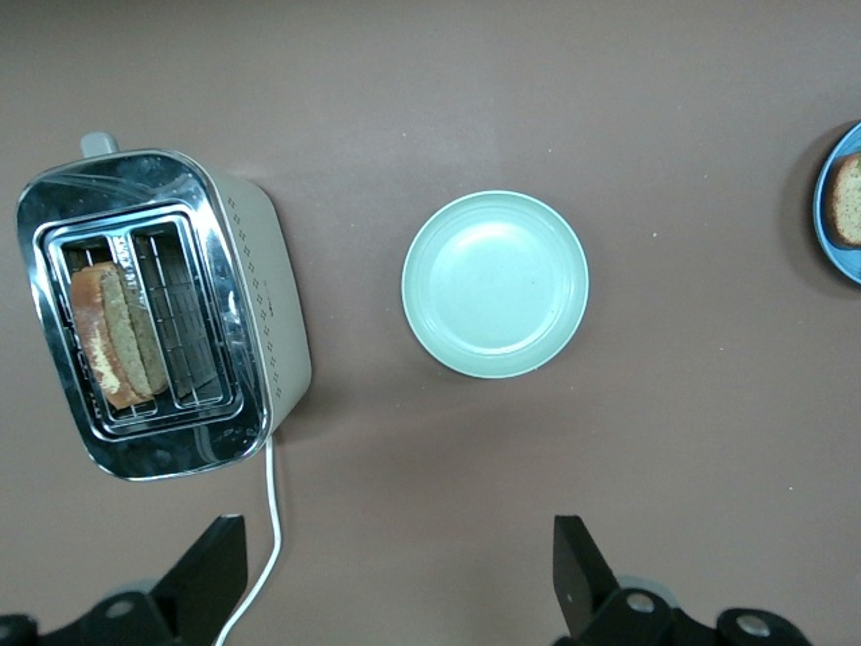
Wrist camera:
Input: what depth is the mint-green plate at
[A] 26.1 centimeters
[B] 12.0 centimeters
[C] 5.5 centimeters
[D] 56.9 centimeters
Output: [D]
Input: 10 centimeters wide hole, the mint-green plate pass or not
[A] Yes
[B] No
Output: [B]
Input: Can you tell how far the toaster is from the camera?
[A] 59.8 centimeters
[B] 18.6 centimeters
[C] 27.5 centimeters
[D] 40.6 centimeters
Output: [D]
